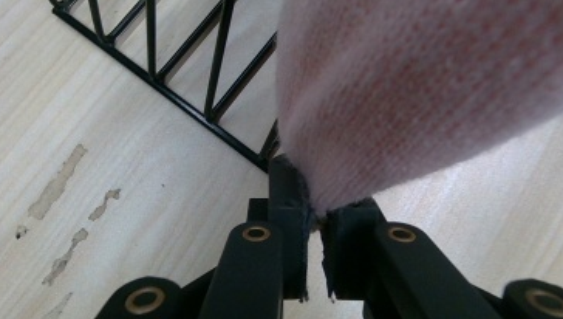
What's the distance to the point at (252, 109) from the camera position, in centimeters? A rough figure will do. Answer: approximately 16 centimeters
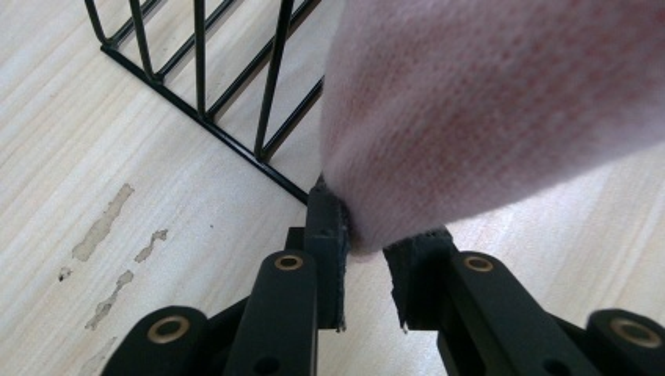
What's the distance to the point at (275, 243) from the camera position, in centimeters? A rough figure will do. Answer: approximately 15 centimeters
